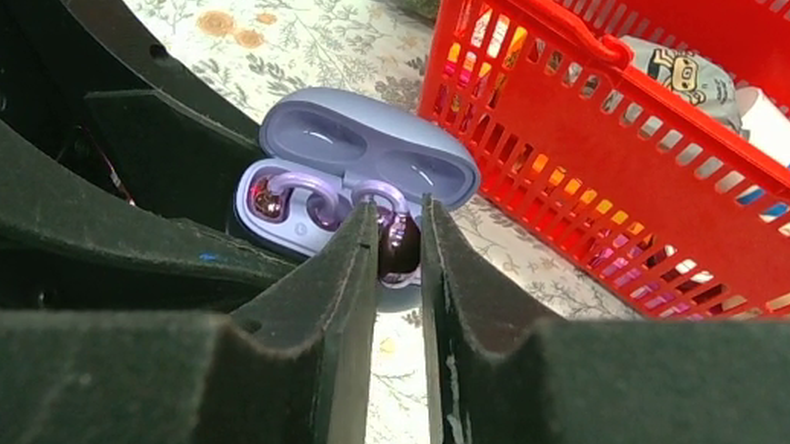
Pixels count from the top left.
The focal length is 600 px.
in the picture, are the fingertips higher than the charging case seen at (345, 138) No.
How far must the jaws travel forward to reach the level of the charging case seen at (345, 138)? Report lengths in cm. 2.2 centimetres in the pointing direction.
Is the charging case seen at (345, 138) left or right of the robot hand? Left, as far as I can tell.
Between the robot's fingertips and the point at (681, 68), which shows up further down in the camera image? In the camera image, the robot's fingertips appear further down.
